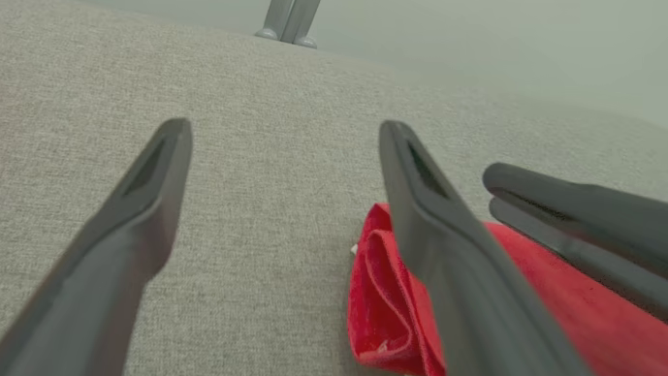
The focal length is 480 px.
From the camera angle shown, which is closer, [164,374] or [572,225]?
[572,225]

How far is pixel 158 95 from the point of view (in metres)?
0.29

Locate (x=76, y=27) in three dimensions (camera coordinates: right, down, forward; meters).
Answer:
(-0.192, -0.118, 0.317)

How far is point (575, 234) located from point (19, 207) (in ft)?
0.71

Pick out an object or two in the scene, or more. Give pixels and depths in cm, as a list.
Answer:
- garment [626,345]: 23.4 cm

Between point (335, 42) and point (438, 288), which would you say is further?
point (335, 42)

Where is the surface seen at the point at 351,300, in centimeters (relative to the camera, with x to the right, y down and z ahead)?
(0.7, 4.9, 22.0)

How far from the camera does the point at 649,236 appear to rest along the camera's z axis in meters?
0.14

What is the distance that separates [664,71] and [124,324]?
1.15 m

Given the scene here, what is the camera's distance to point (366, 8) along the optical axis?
721mm

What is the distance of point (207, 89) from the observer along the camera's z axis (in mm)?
312

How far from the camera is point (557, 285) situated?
9.16 inches

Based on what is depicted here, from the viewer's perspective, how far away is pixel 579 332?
22.2 centimetres

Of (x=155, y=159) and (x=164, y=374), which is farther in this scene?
(x=164, y=374)

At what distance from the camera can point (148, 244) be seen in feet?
0.26

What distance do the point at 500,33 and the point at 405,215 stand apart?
32.16 inches

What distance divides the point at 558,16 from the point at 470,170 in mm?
609

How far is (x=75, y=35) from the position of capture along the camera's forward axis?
307 mm
